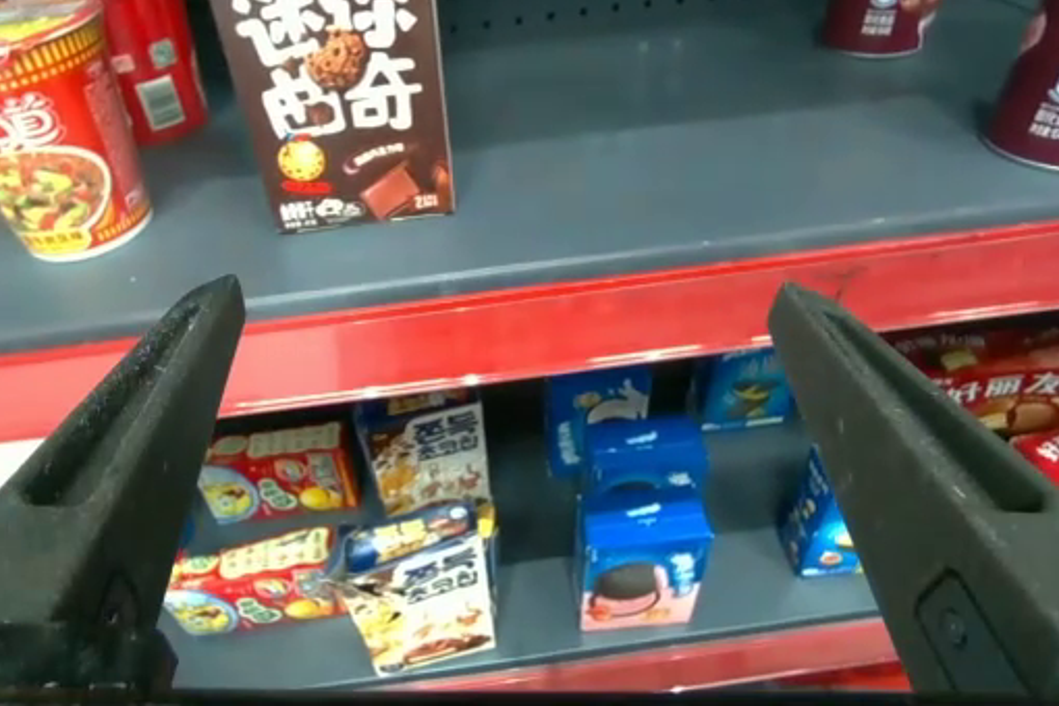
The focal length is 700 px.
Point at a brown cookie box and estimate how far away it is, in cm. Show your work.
Position in the image: (333, 90)
Endpoints: (240, 96), (440, 73)
Size in the image = sqrt((440 - 240)^2 + (96 - 73)^2) = 201 px
True size: about 8.6 cm
Distance from the camera = focal length * true size / size in the image = 700 * 8.6 / 201 = 30.0 cm
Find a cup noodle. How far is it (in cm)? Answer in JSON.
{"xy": [17, 125], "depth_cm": 29.3}
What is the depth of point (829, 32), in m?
0.46
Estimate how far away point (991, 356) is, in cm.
64.8
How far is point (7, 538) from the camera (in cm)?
7.4
